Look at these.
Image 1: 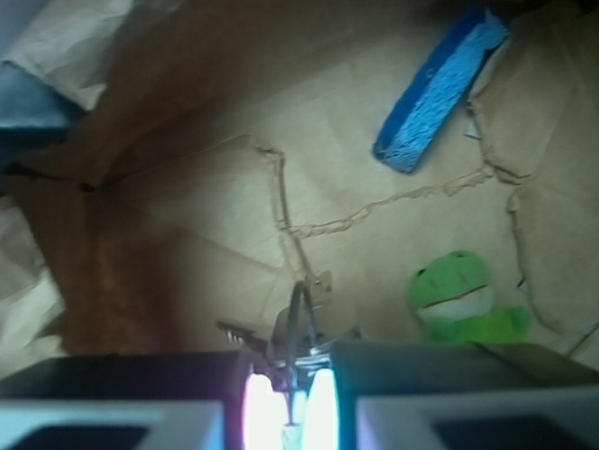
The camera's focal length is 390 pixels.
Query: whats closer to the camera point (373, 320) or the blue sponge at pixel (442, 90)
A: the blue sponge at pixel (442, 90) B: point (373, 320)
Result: A: the blue sponge at pixel (442, 90)
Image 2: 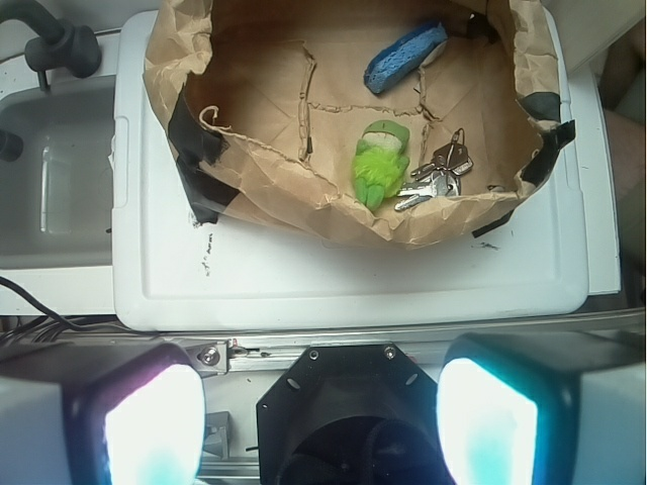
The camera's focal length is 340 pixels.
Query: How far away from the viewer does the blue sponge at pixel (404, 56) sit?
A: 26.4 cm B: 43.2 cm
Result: A: 26.4 cm
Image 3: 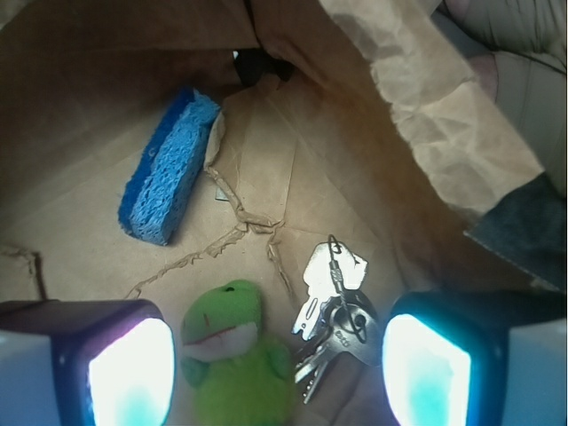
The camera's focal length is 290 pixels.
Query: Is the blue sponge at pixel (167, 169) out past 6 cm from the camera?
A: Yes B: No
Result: A: Yes
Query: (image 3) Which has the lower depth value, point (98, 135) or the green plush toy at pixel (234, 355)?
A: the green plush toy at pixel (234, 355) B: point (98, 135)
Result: A: the green plush toy at pixel (234, 355)
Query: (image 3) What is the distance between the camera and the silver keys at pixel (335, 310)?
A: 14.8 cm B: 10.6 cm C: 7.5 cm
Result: A: 14.8 cm
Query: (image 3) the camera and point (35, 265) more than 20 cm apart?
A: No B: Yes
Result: A: No
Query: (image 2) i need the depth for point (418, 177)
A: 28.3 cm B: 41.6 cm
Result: A: 28.3 cm
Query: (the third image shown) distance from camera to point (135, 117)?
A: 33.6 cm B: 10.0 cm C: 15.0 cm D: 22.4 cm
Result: C: 15.0 cm
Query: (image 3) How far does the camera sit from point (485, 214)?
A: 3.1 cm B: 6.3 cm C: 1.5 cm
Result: B: 6.3 cm
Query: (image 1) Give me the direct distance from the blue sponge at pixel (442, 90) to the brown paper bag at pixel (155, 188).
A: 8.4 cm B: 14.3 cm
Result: B: 14.3 cm
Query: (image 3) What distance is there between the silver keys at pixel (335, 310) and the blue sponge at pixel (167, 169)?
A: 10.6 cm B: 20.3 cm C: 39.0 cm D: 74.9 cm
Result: A: 10.6 cm
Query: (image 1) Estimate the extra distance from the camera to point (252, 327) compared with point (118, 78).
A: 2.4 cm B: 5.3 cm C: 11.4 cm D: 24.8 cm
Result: B: 5.3 cm
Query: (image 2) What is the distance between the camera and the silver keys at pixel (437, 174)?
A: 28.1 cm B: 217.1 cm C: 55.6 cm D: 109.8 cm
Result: A: 28.1 cm
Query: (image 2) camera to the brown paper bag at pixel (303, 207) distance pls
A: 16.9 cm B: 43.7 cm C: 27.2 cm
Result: A: 16.9 cm
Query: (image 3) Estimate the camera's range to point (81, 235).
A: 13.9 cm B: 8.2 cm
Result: A: 13.9 cm
